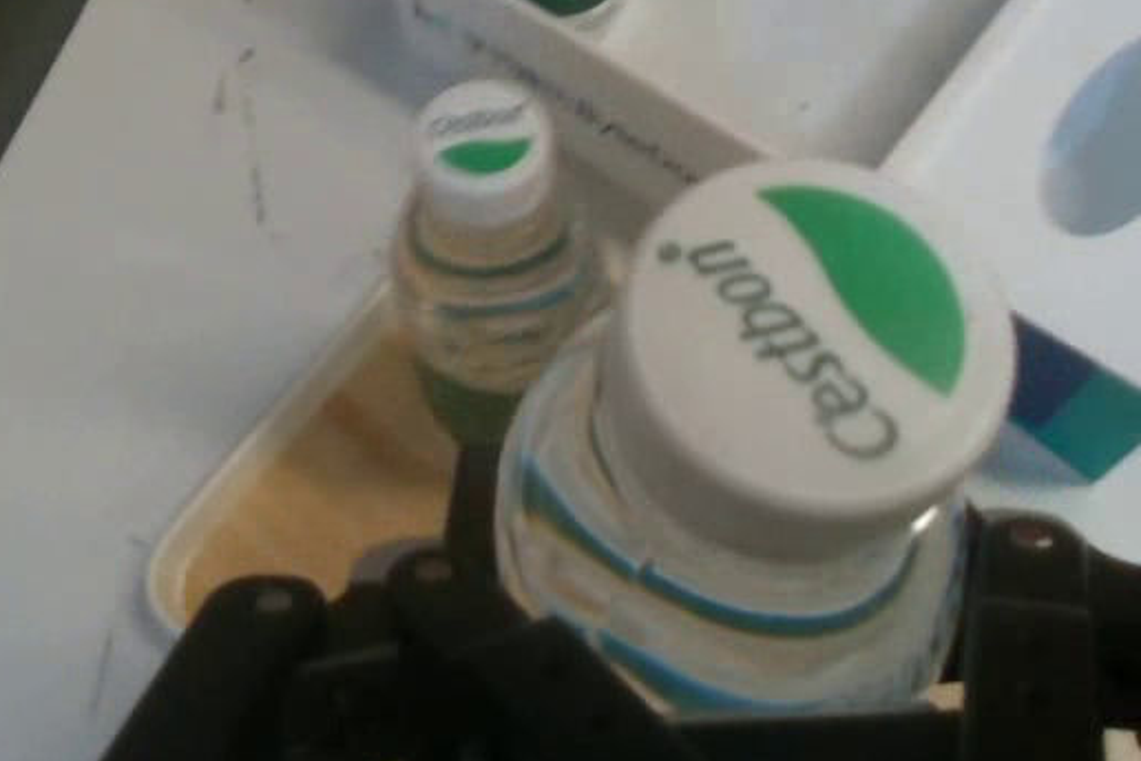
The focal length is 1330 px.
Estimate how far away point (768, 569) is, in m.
0.124
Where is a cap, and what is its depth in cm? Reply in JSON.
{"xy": [485, 142], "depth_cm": 31.0}
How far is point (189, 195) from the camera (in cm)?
53.2
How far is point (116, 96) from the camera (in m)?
0.555
